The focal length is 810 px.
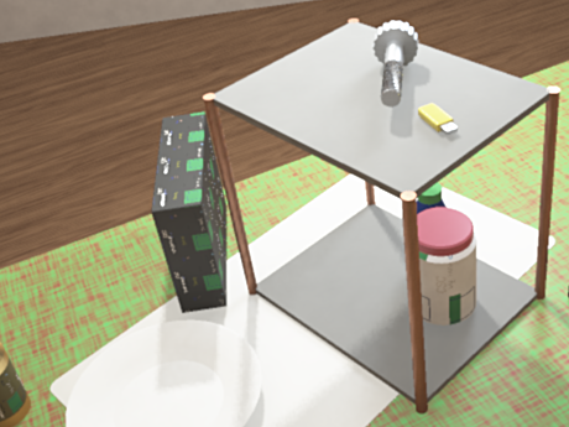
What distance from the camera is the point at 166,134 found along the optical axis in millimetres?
1055

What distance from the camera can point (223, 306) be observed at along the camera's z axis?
102.4 cm

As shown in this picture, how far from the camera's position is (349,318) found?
3.164ft

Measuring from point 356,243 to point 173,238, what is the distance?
252mm

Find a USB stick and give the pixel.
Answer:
[437, 119]

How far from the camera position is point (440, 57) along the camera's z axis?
86.4 cm

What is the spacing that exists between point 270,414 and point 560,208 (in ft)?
1.61

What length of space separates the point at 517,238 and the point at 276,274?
12.57 inches

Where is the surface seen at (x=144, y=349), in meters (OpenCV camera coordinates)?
(-0.163, 0.158, 0.969)

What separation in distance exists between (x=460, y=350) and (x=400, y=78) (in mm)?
321

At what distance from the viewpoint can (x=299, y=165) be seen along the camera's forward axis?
1.25m

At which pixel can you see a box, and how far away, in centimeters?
(192, 213), 93.2 centimeters

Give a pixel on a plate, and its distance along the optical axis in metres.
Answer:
[163, 399], 0.919 metres

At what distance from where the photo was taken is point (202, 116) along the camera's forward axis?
107.7 centimetres

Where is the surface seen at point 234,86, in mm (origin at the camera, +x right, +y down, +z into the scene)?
(-54, -137, 875)

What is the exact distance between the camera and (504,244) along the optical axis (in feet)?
3.40

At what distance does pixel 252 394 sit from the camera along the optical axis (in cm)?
88.2
